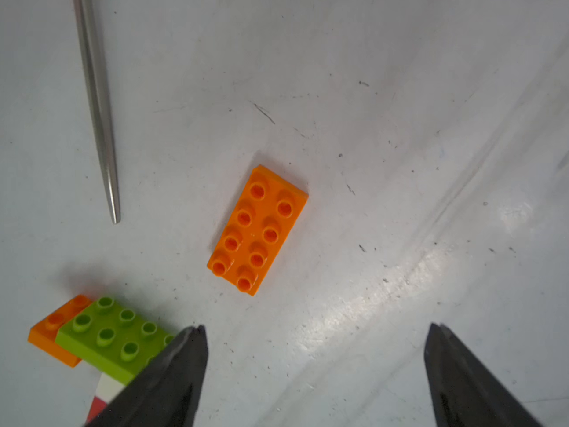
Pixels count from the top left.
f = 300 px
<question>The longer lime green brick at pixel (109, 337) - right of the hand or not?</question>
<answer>nope</answer>
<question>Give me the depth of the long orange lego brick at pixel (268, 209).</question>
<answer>15.7 centimetres</answer>
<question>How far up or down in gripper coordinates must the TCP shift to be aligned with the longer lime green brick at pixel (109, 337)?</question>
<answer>down: 7.3 centimetres</answer>
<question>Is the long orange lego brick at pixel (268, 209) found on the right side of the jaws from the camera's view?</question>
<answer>nope</answer>
